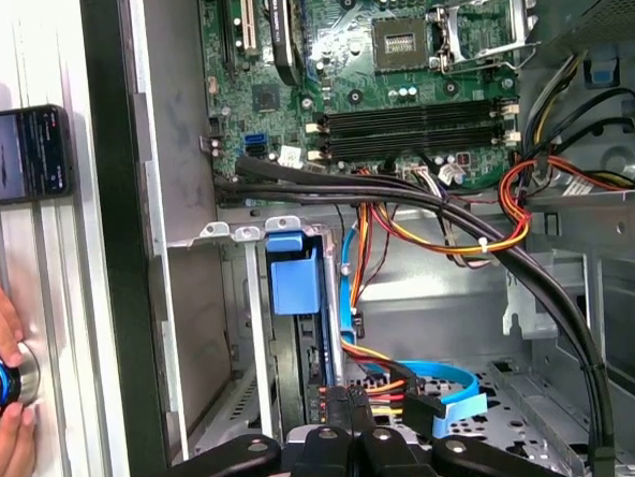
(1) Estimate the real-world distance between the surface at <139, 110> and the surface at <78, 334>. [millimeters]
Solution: I'd say 276 millimeters.
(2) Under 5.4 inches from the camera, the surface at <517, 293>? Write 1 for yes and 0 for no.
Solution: 0
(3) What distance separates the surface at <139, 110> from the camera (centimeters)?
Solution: 19.7 centimeters or so.
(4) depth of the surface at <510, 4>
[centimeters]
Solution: Roughly 31.1 centimeters.
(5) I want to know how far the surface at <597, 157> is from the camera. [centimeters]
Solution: 33.3 centimeters from the camera.
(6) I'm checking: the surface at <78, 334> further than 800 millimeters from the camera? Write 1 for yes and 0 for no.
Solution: 0
